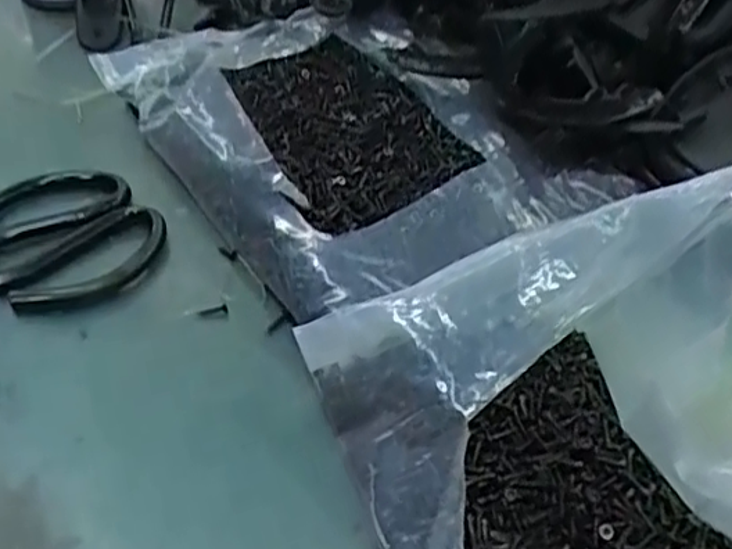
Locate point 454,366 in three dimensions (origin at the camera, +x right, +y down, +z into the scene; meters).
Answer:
(0.035, 0.037, 0.316)

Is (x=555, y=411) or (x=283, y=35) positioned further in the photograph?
(x=283, y=35)

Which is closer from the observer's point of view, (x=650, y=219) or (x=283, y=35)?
(x=650, y=219)

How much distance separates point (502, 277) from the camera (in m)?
0.33

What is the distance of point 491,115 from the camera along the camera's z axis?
1.484ft

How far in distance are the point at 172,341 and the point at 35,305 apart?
0.226ft

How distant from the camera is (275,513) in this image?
0.31 meters

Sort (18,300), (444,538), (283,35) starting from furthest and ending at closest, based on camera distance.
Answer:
(283,35)
(18,300)
(444,538)

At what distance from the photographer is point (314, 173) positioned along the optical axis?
0.41 meters

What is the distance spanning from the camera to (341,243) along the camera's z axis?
38.2 cm

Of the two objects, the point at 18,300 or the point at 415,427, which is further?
the point at 18,300

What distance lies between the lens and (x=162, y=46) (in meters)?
0.51

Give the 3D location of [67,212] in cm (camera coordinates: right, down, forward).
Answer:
(-16.1, -3.3, 42.0)

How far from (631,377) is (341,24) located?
12.42 inches

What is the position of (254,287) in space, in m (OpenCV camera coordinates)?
(-0.057, 0.007, 0.396)

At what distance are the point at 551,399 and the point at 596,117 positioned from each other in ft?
0.54

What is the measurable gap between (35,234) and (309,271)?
15.3 cm

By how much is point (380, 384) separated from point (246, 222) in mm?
123

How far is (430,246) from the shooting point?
0.39 metres

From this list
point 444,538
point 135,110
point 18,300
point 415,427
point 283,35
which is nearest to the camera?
point 444,538

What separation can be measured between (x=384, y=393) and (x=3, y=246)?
220 mm

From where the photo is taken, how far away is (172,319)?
1.245ft

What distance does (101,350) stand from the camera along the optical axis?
0.36m
